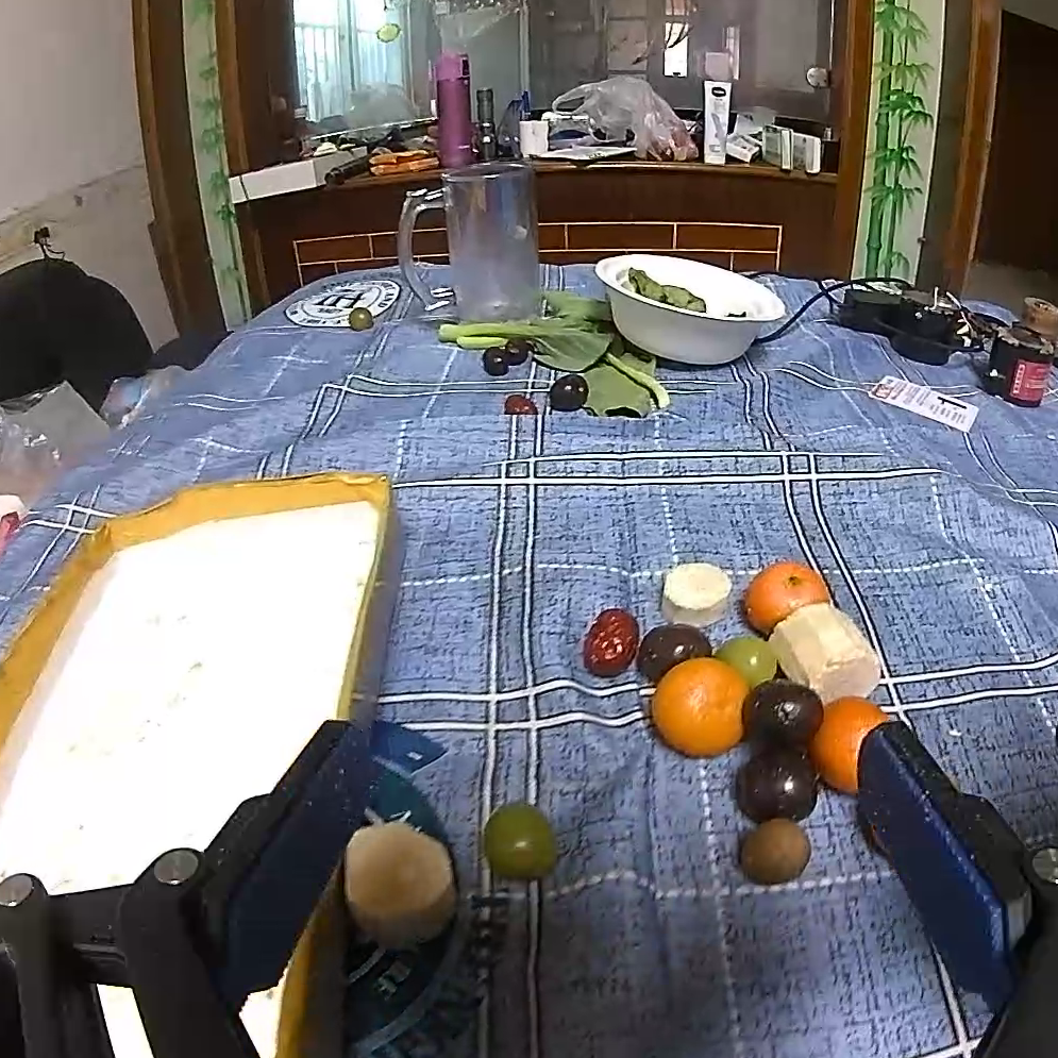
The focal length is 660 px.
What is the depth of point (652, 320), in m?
0.449
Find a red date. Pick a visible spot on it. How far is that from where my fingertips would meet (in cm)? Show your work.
Where the fingertips would meet: pixel (613, 714), depth ≈ 13.1 cm
Red date: pixel (609, 641), depth ≈ 25.2 cm
Ahead = object depth - fingertip depth = 25.2 - 13.1 = 12.1 cm
Right of the fingertips ≈ -0.2 cm
Down from the fingertips ≈ 0.3 cm
Straight-line distance = sqrt(ahead^2 + right^2 + down^2) = sqrt(12.1^2 + (-0.2)^2 + 0.3^2) = 12.1 cm
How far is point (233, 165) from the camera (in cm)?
102.7
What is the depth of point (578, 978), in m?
0.159
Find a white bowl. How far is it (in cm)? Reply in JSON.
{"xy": [690, 329], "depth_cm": 44.5}
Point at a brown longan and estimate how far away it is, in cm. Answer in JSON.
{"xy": [775, 850], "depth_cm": 18.0}
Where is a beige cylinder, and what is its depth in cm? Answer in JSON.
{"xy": [398, 883], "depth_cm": 15.7}
